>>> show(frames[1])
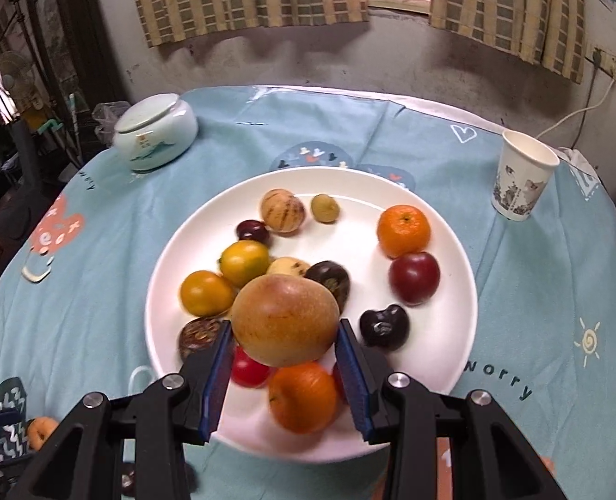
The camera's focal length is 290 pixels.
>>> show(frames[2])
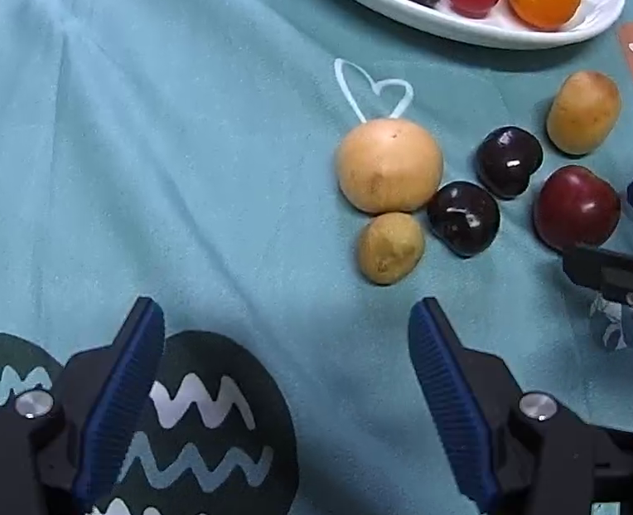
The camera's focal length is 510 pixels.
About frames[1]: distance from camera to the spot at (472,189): 0.285 m
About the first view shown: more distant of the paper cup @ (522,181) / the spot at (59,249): the spot at (59,249)
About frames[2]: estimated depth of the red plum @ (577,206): 0.197 m
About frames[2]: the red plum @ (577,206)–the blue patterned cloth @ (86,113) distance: 0.226 m
